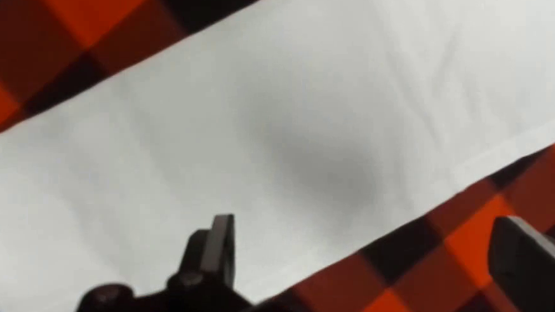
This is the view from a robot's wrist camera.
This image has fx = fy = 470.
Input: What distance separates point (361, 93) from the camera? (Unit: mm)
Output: About 246 millimetres.
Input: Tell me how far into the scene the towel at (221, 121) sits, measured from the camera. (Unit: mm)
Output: About 238 millimetres.
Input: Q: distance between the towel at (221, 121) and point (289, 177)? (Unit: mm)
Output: About 46 millimetres.
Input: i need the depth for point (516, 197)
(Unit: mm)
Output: About 271 millimetres.
